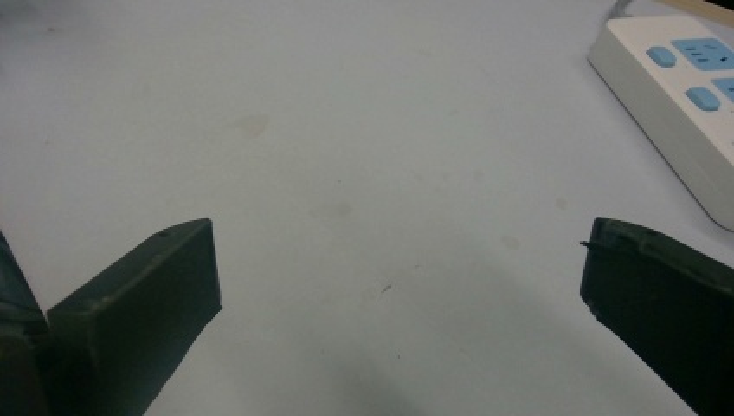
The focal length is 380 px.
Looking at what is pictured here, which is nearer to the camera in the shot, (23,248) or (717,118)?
(23,248)

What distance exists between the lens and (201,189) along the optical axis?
0.21 meters

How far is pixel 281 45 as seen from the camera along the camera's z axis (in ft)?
0.96

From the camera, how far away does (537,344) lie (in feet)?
0.54

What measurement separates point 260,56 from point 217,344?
214 millimetres

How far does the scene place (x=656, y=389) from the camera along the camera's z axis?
0.512 ft

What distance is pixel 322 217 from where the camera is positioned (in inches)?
7.94

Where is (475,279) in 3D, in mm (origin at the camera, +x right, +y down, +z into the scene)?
(53, 35, 182)

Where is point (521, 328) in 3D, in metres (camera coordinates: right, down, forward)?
(0.070, 0.055, 0.169)

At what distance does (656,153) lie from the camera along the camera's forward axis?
9.24 inches

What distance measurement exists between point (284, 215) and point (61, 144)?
0.496 feet

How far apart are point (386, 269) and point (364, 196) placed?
46 mm

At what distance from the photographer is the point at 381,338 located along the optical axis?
0.17m

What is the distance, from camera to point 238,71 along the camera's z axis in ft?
0.90

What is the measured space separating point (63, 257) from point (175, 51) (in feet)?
0.58

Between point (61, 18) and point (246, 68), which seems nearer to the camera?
point (246, 68)

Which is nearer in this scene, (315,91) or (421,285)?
(421,285)
